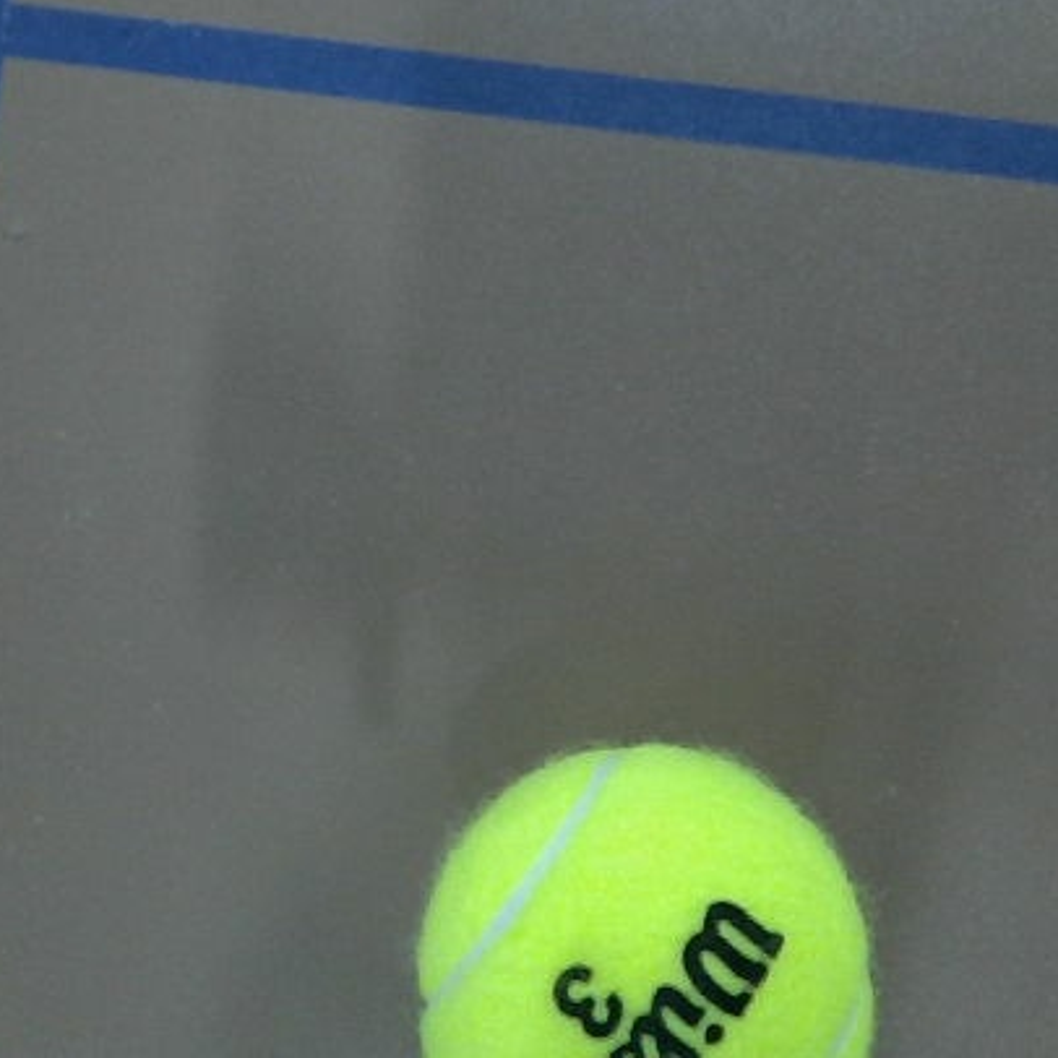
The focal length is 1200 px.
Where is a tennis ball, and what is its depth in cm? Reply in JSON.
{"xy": [644, 902], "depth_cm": 16.1}
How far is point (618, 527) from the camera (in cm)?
22.1
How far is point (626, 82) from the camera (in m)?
0.218
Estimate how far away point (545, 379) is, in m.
0.221
